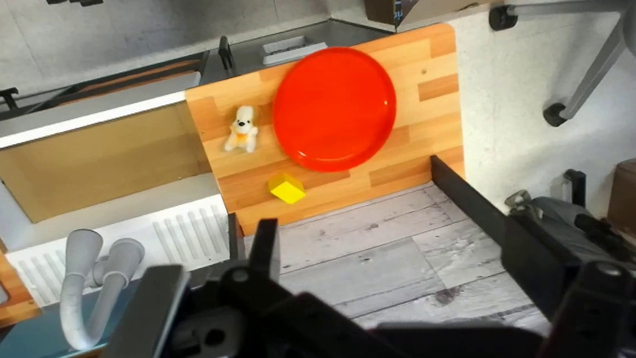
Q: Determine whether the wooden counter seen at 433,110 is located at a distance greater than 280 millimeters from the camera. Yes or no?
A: yes
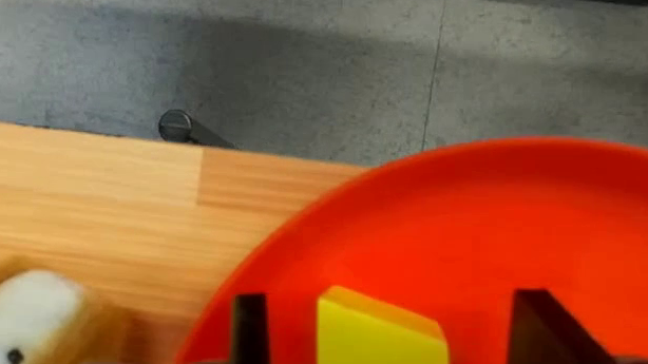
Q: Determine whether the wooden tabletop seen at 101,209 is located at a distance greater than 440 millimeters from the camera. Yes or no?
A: no
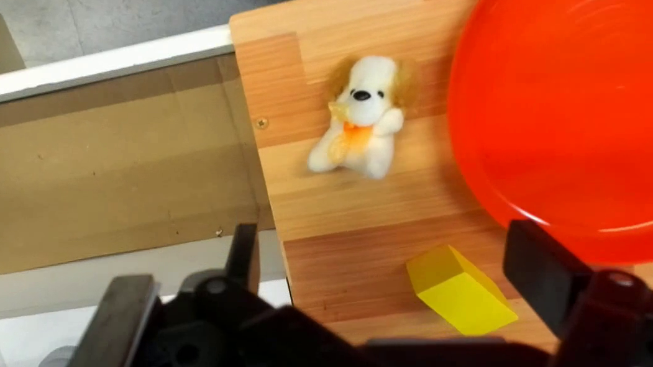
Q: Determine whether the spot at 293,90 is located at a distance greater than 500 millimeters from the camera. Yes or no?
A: no
